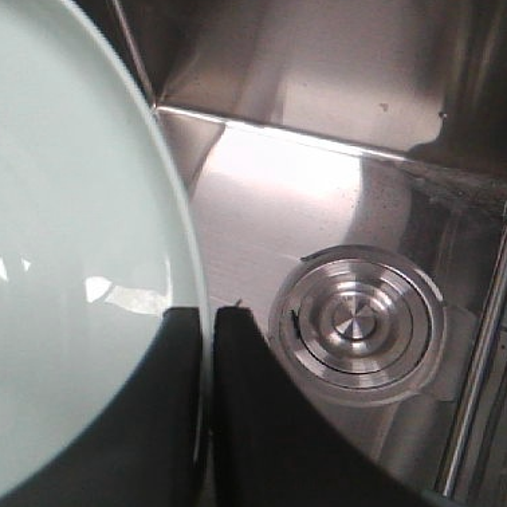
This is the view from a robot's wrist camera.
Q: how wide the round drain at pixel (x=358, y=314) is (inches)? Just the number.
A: 4.9
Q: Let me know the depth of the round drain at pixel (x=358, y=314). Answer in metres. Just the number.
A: 0.553
